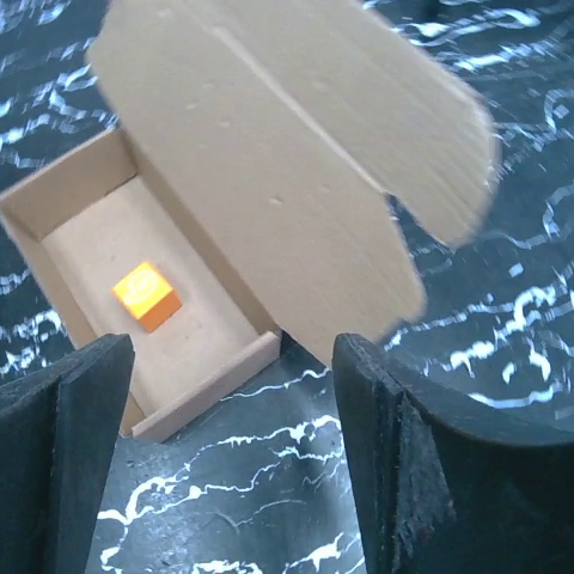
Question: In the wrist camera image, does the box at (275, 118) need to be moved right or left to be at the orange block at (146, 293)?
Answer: Left.

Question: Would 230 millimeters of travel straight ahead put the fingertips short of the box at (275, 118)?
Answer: No.

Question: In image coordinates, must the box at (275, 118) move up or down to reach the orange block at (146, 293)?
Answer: Down.

